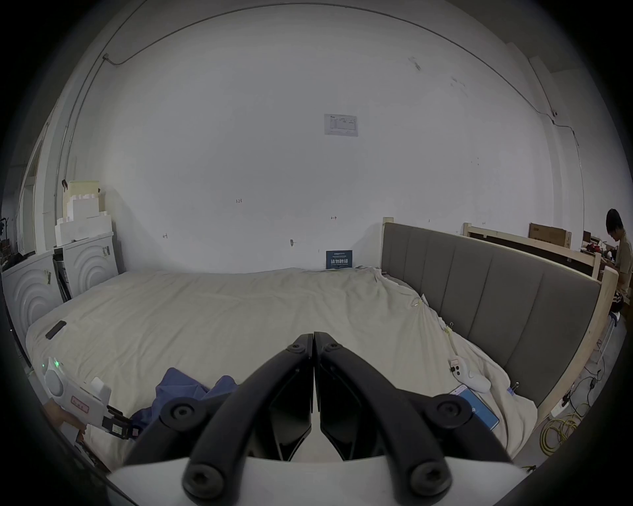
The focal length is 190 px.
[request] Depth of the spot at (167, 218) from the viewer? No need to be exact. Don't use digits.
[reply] one hundred eight centimetres
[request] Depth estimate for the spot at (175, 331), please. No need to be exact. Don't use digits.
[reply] forty-nine centimetres
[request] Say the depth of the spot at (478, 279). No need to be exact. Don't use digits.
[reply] thirty-nine centimetres
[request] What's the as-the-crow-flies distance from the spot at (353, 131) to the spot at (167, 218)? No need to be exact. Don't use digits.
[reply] one hundred forty-five centimetres
